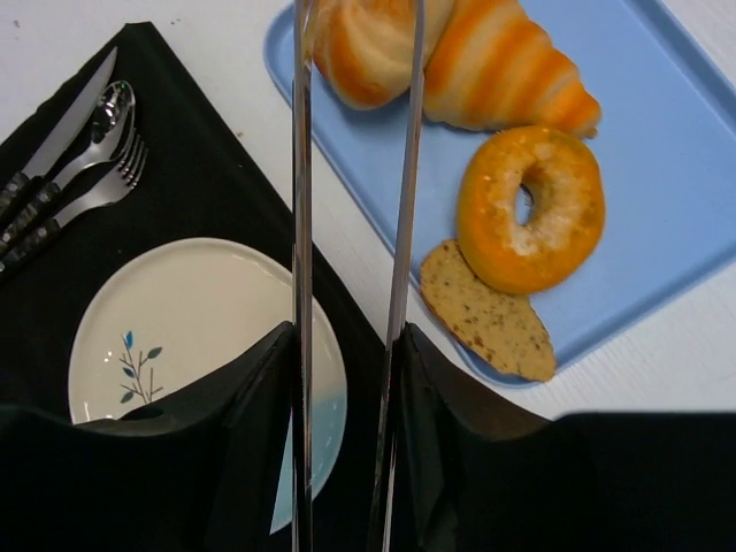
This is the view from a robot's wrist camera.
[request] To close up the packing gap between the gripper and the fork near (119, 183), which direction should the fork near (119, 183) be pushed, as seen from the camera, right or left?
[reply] right
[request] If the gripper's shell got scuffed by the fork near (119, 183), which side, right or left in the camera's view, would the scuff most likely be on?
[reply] left
